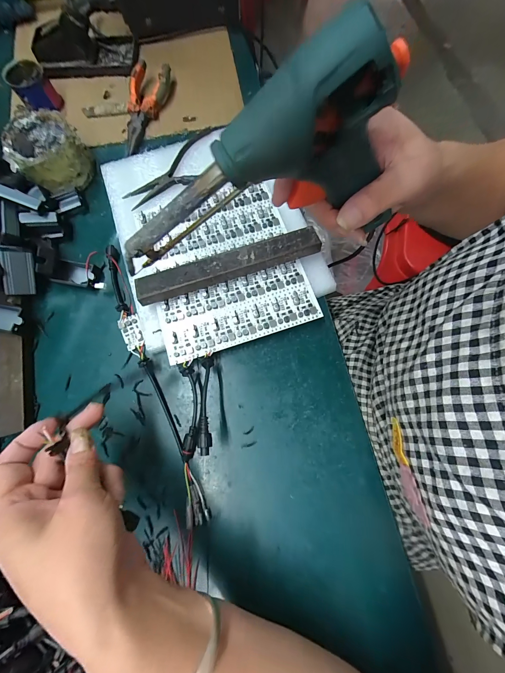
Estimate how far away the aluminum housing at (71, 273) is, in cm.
33.4
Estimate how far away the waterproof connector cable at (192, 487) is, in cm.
28.4
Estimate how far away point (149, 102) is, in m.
0.377
